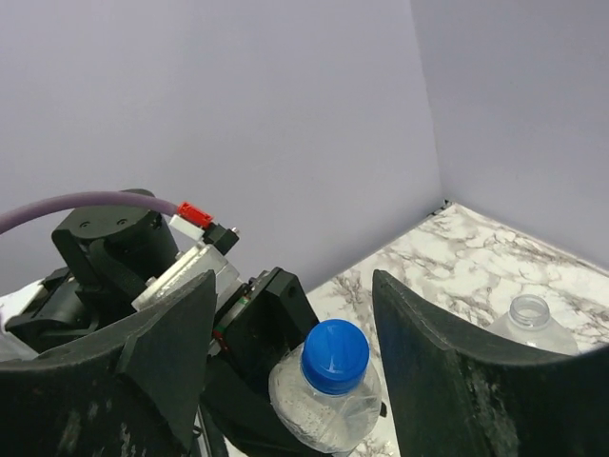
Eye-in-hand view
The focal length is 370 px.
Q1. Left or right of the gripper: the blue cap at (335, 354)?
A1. right

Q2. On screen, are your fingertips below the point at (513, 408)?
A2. no

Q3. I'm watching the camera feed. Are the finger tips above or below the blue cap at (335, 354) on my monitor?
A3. above

